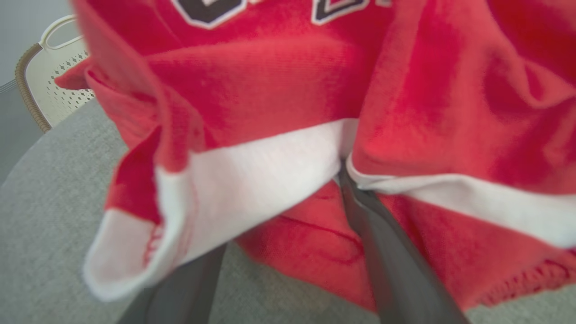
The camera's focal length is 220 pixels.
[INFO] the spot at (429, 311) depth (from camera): 5 cm
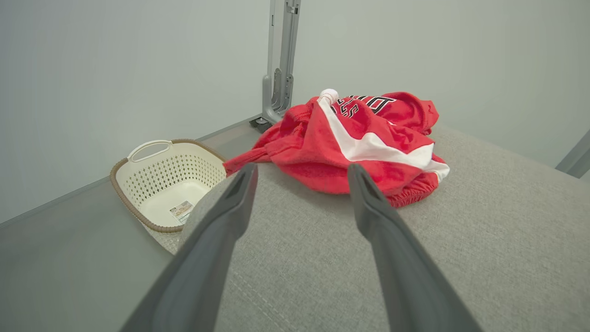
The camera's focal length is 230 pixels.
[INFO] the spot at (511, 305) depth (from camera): 18 cm
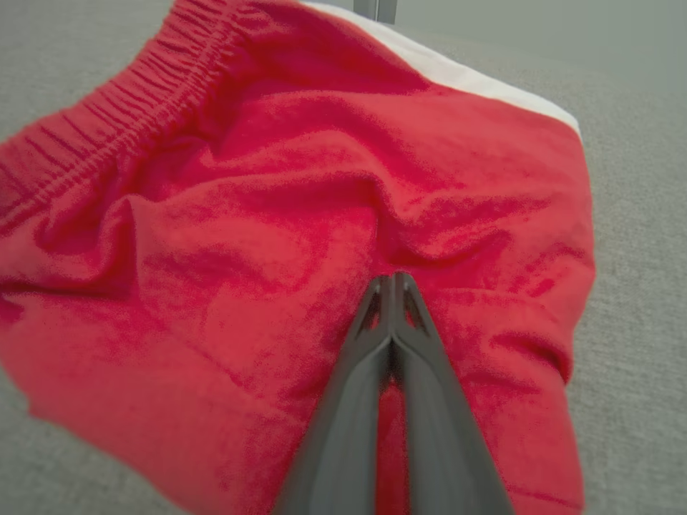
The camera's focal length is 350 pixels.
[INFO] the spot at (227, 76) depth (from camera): 13 cm
